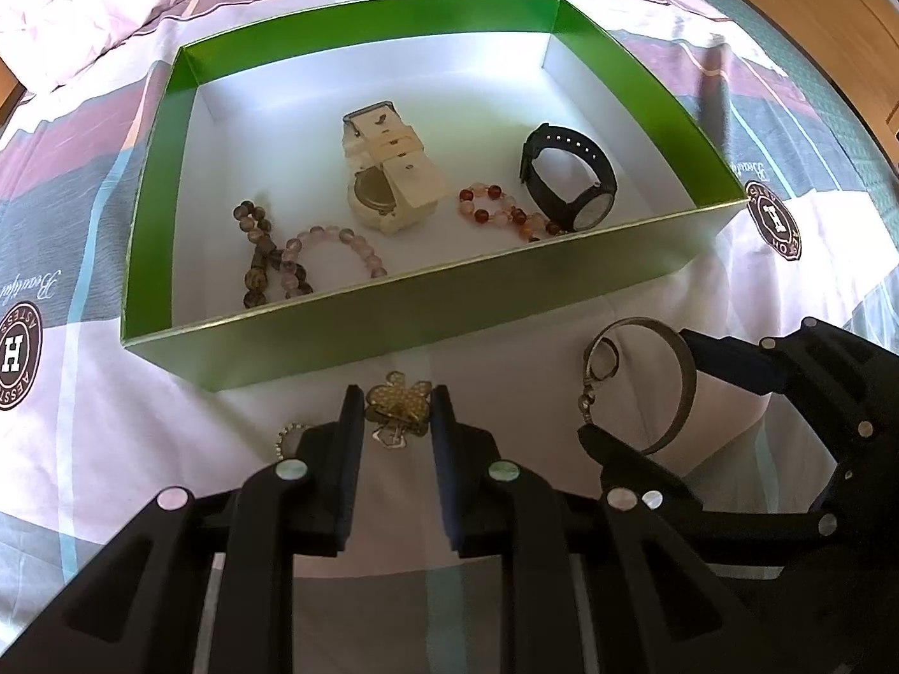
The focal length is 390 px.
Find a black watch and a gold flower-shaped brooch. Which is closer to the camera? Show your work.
Black watch: at (573, 179), depth: about 22.2 cm
Gold flower-shaped brooch: at (397, 398), depth: about 12.1 cm
Comparison: 12.1 < 22.2
Closer: gold flower-shaped brooch
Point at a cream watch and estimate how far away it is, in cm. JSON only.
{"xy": [387, 172], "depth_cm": 15.7}
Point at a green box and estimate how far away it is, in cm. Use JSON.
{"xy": [394, 331], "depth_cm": 15.4}
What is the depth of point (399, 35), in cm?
22.9
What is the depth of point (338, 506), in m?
0.072
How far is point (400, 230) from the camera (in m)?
0.207
